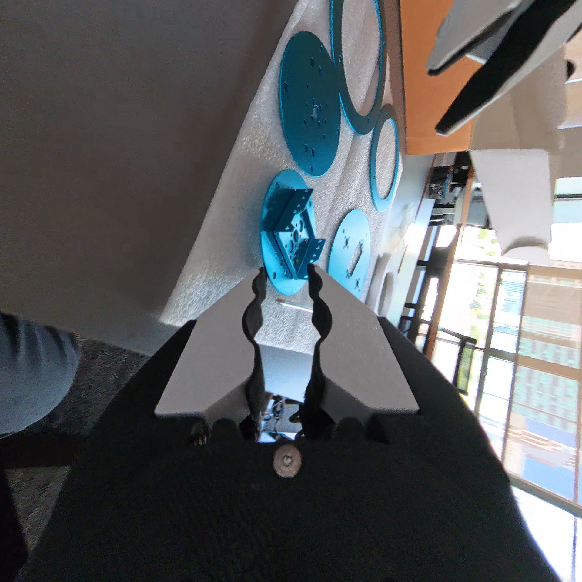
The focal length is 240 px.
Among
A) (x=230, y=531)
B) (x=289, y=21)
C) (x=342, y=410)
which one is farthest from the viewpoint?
(x=289, y=21)

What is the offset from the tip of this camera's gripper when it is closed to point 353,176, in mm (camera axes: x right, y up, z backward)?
(64, 101, -89)

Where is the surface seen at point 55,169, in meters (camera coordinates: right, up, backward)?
(-0.072, 0.037, -0.075)

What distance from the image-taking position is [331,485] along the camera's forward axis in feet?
0.153

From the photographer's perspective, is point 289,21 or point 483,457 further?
point 289,21

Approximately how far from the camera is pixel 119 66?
8.3cm

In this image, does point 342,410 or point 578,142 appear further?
point 578,142

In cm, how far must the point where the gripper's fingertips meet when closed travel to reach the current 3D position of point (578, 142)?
531.9

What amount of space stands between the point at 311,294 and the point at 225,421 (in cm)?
7.8

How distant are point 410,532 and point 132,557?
4.5 cm

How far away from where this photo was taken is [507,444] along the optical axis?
250.7cm

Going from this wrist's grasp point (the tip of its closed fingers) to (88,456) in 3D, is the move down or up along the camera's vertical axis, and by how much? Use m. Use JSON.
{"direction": "down", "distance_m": 0.050}

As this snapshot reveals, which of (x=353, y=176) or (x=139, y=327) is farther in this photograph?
(x=353, y=176)

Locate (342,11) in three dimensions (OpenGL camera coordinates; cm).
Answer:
(3.7, 19.8, -17.3)

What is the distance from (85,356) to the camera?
2.256ft

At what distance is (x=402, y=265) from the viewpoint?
0.551 metres

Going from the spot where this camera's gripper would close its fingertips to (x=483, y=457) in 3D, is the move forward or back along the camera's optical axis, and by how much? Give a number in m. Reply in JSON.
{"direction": "back", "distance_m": 0.099}

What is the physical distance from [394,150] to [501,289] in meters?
3.863

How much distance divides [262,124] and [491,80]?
110 mm

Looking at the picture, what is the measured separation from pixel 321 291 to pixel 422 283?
150.0cm

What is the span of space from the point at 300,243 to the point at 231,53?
0.330 ft

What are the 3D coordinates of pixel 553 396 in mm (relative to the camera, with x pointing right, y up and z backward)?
(2710, -1090, -2519)

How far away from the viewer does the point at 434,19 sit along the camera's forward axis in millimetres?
262

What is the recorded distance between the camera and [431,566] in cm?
3.8

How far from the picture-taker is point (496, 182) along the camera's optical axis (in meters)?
0.396

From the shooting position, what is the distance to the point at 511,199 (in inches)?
16.15

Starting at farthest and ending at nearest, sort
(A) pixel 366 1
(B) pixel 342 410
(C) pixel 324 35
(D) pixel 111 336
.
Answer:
(A) pixel 366 1, (C) pixel 324 35, (D) pixel 111 336, (B) pixel 342 410
